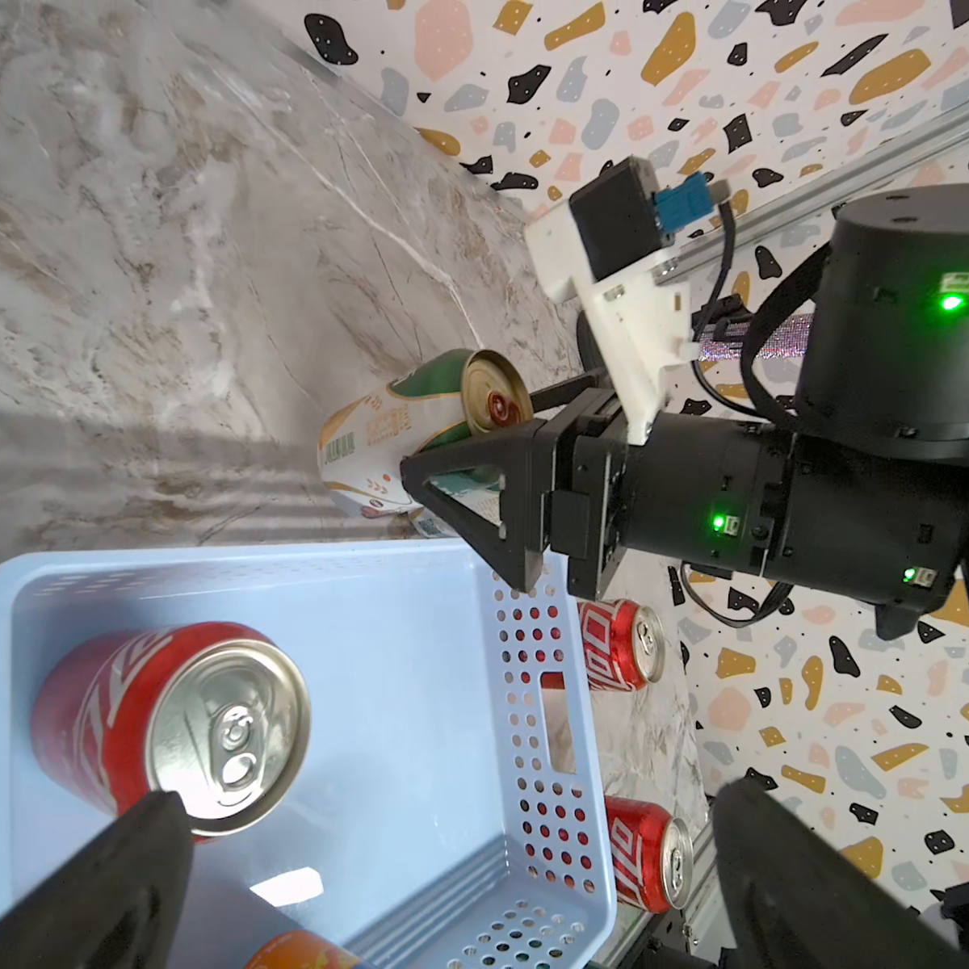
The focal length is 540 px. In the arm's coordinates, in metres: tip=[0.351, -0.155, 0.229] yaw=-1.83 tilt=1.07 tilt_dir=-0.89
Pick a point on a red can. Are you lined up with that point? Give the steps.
Red can: pixel (104, 711)
Spot straight below the gripper: (196, 766)
Gap right in the picture ≈ -0.023 m
Gap up in the picture ≈ 0.015 m
Picture right, in the arm's axes = (cos(yaw), sin(yaw)) = (cos(-1.83), sin(-1.83)) = (-0.256, -0.967)
Picture up, in the arm's axes = (-sin(yaw), cos(yaw)) = (0.967, -0.256)
Move = gap right × picture right + gap up × picture up = -0.023 × (-0.256, -0.967) + 0.015 × (0.967, -0.256) = (0.020, 0.018) m
Goal = tip + move = (0.351, -0.155) + (0.020, 0.018) = (0.371, -0.137) m
Distance to move = √(0.020² + 0.018²) = 0.027 m
Lined up (within 0.02 m)? 0.027 ≥ 0.02, so no
